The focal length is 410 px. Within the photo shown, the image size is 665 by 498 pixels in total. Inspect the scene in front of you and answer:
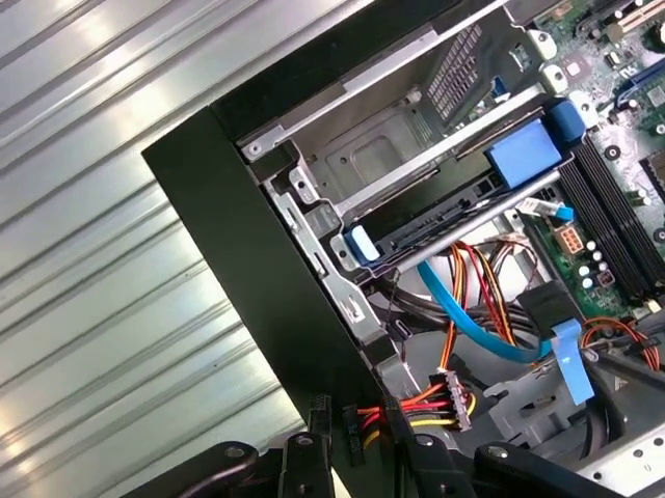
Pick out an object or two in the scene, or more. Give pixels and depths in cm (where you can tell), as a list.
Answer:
- connector (353,423): 16.4 cm
- disk (458,201): 18.7 cm
- blue cable (467,322)

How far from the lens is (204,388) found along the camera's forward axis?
0.350 meters

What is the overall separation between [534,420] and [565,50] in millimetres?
279

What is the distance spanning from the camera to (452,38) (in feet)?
0.765

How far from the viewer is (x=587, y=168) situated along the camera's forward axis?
31.1 cm

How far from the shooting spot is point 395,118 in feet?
1.099

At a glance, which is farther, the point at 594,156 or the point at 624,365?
the point at 594,156

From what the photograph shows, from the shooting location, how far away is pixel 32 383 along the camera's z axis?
354mm

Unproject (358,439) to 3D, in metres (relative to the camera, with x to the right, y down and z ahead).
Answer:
(0.010, 0.073, 0.162)

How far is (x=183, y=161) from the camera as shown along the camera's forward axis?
0.559ft

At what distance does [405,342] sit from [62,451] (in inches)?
12.31

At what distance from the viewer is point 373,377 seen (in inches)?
6.70

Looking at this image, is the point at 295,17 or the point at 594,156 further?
the point at 295,17

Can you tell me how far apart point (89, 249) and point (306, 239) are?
26.6cm

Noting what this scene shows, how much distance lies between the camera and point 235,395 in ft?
1.144

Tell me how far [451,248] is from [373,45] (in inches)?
6.41

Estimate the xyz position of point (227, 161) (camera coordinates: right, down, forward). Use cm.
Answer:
(-4.4, -3.9, 17.0)

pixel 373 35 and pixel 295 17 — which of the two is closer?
pixel 373 35
